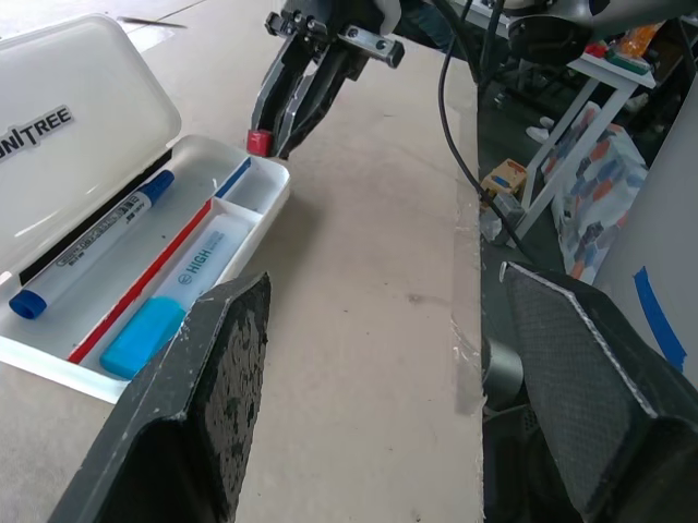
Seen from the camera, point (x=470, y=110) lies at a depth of 52.1 cm.
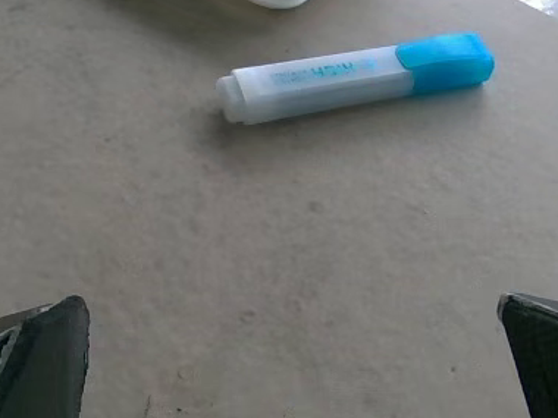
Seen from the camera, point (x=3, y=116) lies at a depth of 21.9 cm.
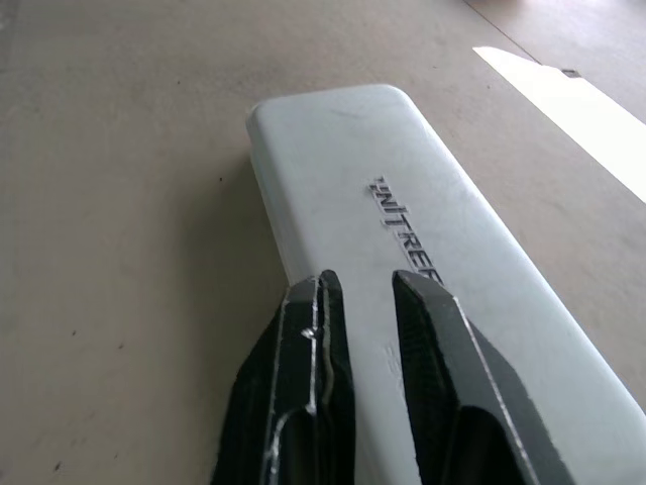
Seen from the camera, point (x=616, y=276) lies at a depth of 17.3 cm.
